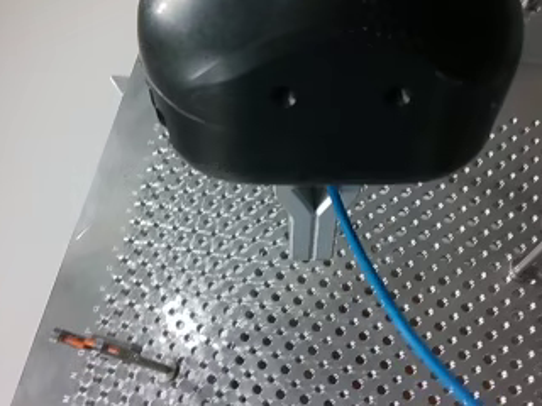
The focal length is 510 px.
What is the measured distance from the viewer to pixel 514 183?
47.1cm

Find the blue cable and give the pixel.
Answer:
[385,305]

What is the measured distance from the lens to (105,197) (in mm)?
517

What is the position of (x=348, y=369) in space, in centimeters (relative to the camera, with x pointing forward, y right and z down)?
(42.5, 6.4, 13.9)

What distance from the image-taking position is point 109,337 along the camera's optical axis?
1.496 feet

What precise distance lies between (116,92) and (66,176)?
116 millimetres

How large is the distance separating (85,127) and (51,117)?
0.153ft

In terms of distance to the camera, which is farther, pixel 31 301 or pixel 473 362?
pixel 31 301

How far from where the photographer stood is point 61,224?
1.716 ft

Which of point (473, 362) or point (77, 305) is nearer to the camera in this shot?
point (473, 362)

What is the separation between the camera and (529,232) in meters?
0.446

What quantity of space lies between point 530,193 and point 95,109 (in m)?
0.457

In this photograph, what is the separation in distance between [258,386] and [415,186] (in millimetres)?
229

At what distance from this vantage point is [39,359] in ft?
1.502

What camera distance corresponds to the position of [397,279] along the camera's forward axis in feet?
1.456

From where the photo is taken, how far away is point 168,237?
48.5cm

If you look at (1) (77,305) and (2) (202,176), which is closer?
(1) (77,305)

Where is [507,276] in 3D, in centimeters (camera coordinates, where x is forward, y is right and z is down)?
(43.3, 19.9, 6.2)
